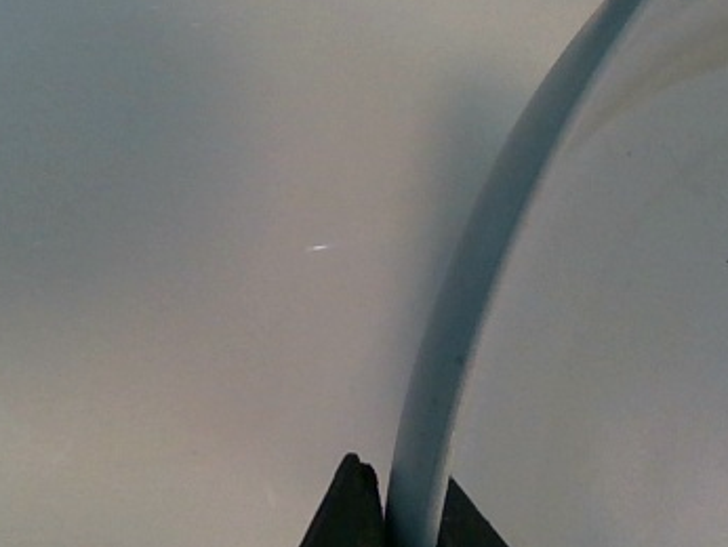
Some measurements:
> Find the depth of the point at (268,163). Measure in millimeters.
about 440 millimeters
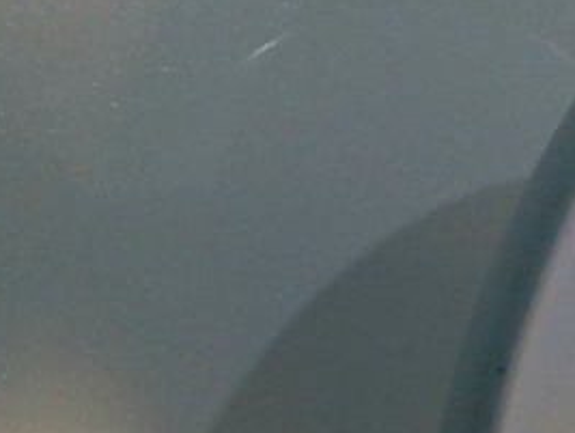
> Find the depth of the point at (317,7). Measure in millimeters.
about 165 millimeters
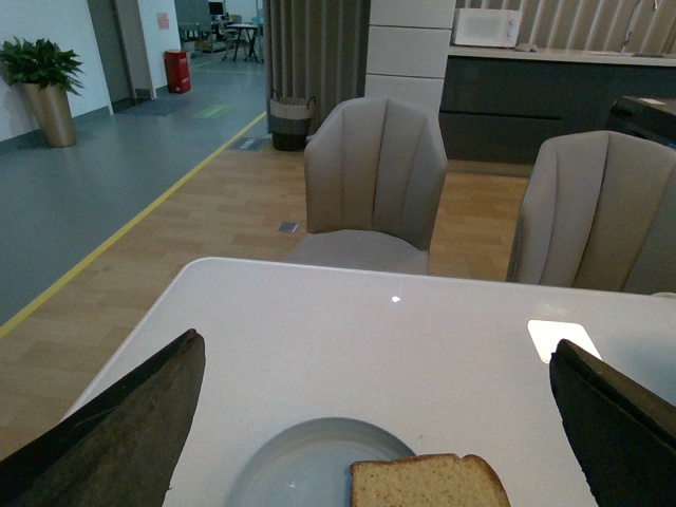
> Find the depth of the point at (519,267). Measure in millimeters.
about 1089 millimeters
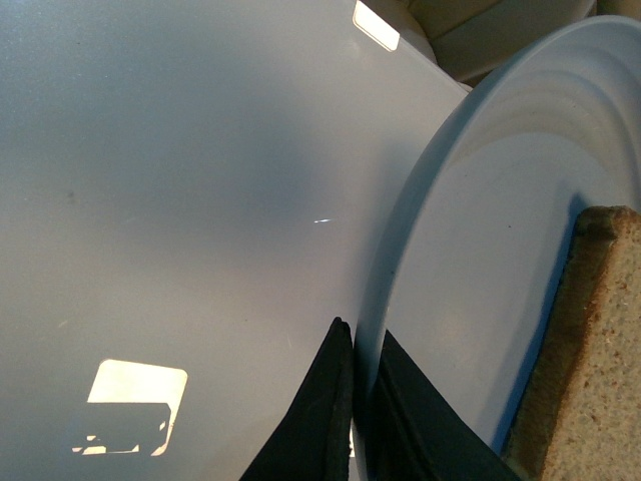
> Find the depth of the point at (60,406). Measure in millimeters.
about 293 millimeters
